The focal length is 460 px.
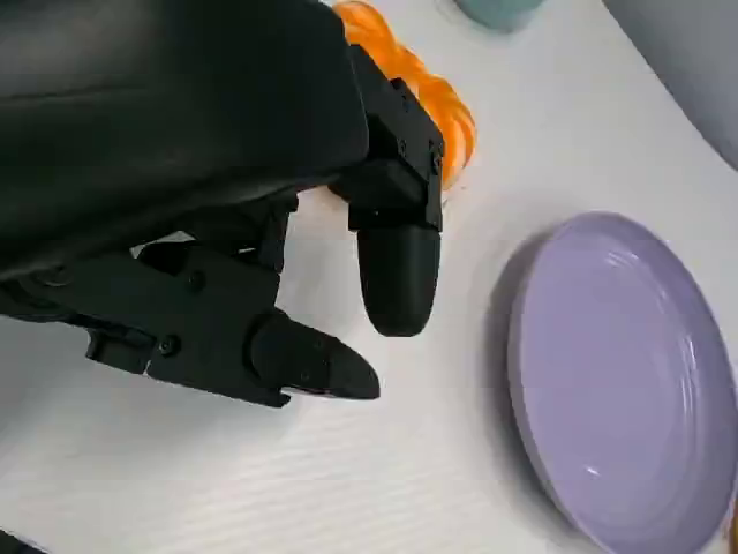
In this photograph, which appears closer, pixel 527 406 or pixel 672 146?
pixel 527 406

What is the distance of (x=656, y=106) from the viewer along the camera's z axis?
37.8cm

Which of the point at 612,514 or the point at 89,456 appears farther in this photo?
the point at 612,514

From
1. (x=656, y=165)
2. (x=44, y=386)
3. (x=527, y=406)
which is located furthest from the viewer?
(x=656, y=165)

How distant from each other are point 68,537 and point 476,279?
0.657ft

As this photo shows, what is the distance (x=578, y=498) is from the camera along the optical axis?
0.772ft

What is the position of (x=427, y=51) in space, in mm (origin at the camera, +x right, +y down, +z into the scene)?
(31, -135, 267)

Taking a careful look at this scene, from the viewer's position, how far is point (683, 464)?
27.7cm

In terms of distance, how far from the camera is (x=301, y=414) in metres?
0.186

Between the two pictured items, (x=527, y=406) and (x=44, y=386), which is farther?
(x=527, y=406)

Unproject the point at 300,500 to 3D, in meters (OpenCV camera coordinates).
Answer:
(-0.029, 0.088, 0.178)

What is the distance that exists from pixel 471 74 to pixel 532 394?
194 millimetres

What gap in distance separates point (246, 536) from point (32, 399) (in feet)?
0.286

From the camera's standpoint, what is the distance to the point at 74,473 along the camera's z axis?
14.7cm

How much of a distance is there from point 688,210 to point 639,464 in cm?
21.8

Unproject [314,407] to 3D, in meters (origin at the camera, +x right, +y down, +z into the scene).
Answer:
(-0.025, 0.054, 0.189)

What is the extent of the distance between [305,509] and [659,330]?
0.254m

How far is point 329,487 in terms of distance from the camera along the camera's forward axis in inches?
7.25

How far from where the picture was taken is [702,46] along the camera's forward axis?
1.240 feet

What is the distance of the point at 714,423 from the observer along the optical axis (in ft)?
0.944

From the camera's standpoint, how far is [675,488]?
0.877 feet

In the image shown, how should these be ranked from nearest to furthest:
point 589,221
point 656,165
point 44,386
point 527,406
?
point 44,386
point 527,406
point 589,221
point 656,165

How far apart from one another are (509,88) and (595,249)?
0.118 m
